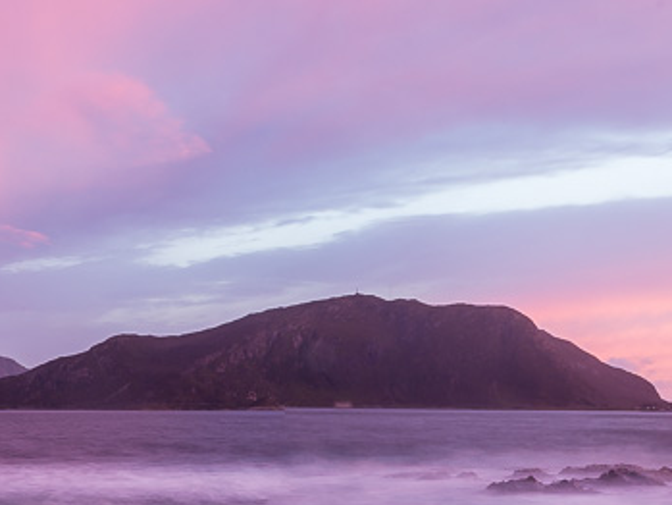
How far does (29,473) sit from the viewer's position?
1887 inches

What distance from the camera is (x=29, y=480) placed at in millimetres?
43771

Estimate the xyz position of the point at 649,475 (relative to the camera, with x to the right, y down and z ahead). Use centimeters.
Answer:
(1157, 872, 4321)

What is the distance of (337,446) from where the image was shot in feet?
259

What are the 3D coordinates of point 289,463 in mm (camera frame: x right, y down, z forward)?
(-2916, 12011, 58850)

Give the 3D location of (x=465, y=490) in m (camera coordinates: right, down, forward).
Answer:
(4.64, 9.34, 41.93)

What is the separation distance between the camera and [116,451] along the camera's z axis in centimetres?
6657

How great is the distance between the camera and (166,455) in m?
64.1

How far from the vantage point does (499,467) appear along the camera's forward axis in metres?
58.1

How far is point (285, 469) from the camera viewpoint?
54.7 m

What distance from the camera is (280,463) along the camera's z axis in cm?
5883

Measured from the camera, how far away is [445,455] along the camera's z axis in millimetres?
67675

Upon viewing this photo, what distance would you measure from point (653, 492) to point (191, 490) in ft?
55.7
